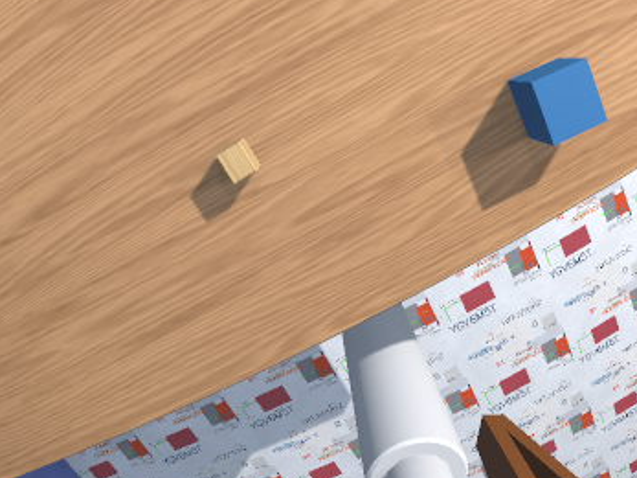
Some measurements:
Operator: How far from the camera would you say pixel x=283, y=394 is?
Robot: 119.0 cm
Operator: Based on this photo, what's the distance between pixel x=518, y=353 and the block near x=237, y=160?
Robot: 100.6 cm
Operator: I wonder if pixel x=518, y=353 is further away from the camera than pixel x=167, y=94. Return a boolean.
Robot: True
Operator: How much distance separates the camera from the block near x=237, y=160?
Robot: 36.2 cm
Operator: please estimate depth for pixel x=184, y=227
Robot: 40.2 cm
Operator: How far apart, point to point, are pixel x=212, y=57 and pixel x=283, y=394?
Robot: 94.0 cm
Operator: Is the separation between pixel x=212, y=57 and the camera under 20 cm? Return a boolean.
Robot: False
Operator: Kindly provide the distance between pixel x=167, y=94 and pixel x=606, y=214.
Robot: 102.1 cm
